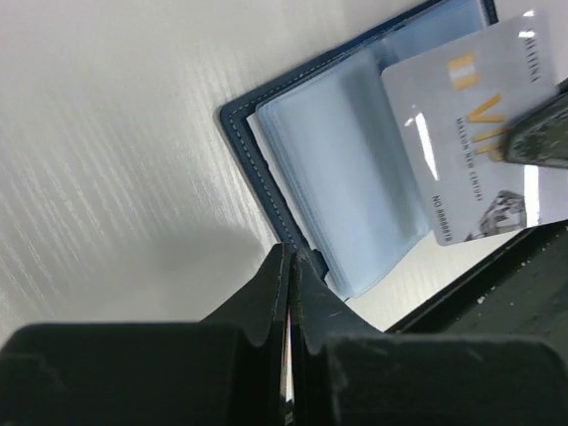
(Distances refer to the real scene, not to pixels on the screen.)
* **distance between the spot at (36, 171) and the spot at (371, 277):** 148 mm
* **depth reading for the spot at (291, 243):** 168 mm
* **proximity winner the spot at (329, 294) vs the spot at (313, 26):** the spot at (329, 294)
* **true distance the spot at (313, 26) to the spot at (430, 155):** 72 mm
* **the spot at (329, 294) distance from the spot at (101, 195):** 85 mm
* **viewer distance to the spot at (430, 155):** 155 mm
